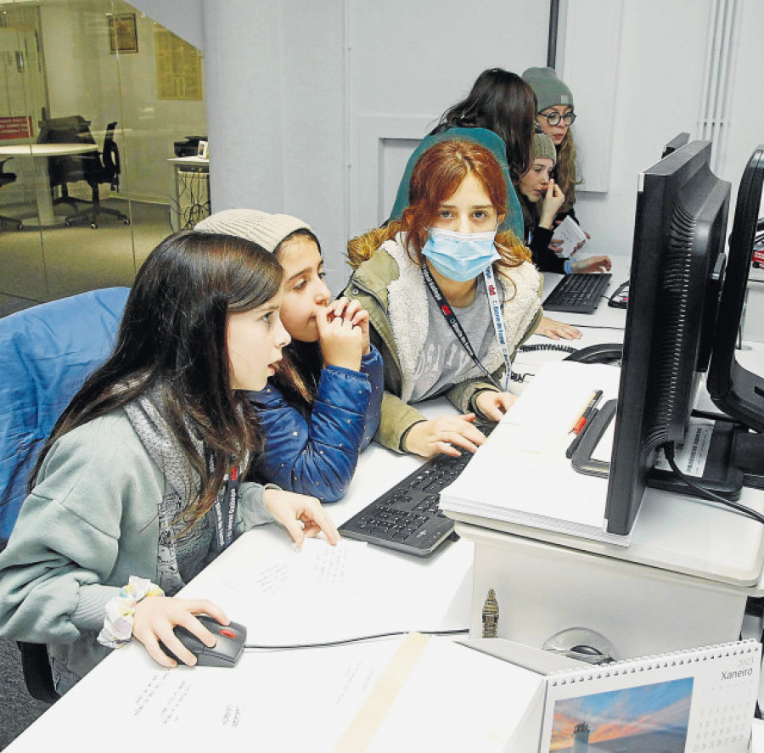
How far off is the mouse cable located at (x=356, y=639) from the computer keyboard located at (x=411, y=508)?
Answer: I get 30cm.
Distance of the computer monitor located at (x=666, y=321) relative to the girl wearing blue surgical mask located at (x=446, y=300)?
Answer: Roughly 88cm.
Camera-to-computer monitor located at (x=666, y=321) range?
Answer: Depth: 130cm.
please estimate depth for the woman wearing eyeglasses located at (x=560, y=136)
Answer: Roughly 339cm from the viewpoint.
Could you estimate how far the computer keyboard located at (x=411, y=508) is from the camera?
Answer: I'd say 175cm.
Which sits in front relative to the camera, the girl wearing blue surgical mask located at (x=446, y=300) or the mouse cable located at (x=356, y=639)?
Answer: The mouse cable is closest.
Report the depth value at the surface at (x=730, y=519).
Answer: 140cm or so.
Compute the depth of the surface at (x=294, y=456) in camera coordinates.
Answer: Around 183cm.
